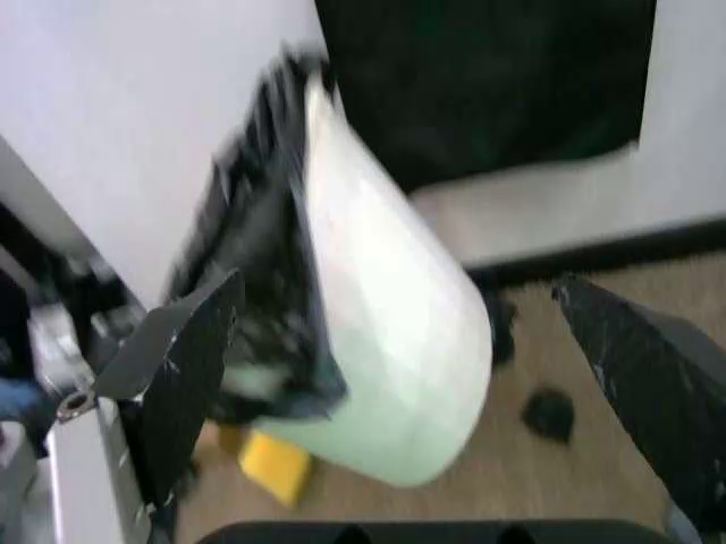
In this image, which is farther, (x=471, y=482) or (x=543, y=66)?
(x=471, y=482)

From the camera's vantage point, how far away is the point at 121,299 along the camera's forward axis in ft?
3.330

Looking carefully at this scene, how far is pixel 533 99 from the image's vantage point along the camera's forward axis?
0.378m

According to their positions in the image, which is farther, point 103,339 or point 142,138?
point 103,339

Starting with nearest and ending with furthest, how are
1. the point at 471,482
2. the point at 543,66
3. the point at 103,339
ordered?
the point at 543,66 → the point at 471,482 → the point at 103,339

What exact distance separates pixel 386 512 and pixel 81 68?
2.077 ft

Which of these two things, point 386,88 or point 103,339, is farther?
point 103,339

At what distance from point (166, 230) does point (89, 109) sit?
0.184 m

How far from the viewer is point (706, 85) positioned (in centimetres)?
40.6

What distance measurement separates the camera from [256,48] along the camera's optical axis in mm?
463

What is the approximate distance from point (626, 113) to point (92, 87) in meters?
0.680

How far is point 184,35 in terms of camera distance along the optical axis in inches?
18.41

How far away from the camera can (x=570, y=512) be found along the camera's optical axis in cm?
43.4

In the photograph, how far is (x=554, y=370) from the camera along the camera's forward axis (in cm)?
51.9

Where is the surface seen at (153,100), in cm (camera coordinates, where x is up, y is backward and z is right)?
(18.7, -52.5, -29.3)

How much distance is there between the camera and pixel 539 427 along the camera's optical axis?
1.607 ft

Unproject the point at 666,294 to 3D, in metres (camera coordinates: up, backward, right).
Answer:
(-0.021, -0.512, 0.436)

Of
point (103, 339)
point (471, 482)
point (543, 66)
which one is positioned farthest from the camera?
point (103, 339)

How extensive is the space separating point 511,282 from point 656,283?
0.643 ft

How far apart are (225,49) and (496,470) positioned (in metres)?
0.542

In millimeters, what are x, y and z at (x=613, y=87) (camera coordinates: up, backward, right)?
(136, -355, 249)

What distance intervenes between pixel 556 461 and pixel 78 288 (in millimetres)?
1097

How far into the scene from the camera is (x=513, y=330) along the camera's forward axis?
1.870ft
